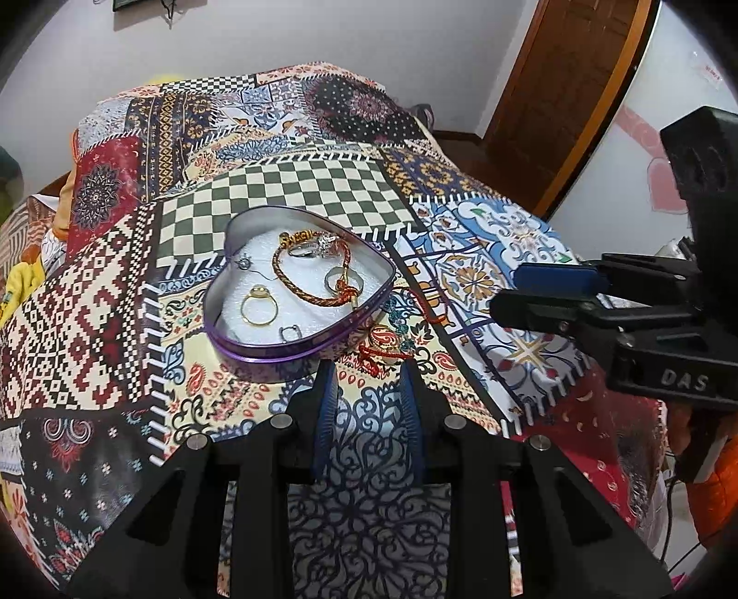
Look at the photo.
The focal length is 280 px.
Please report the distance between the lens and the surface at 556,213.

Looks like 99.2 cm.

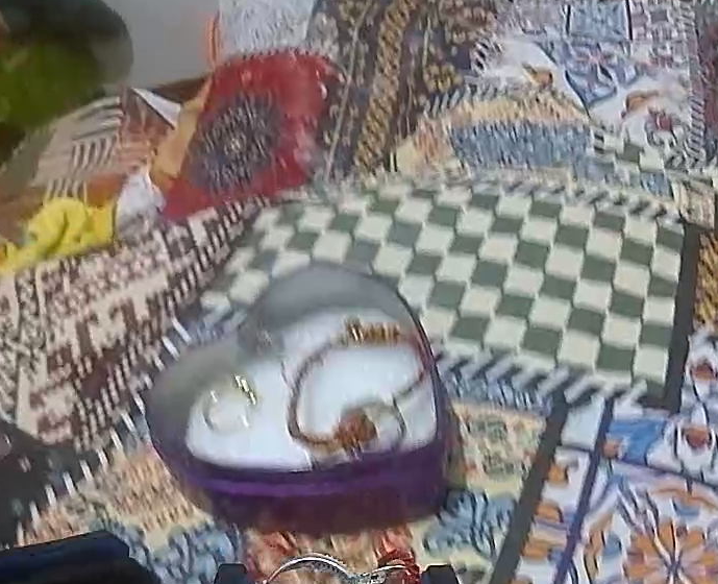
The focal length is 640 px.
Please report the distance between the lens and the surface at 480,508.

Looks like 19.1 cm.

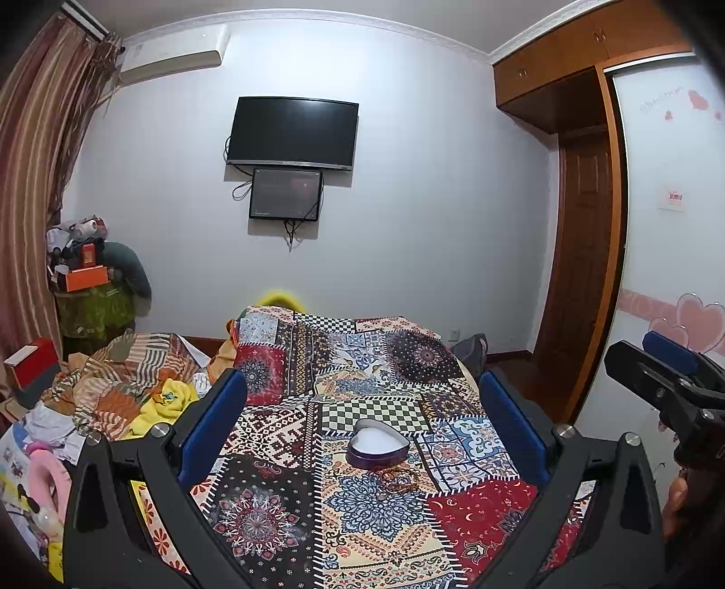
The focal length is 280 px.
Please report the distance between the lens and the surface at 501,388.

Looks like 9.0 cm.

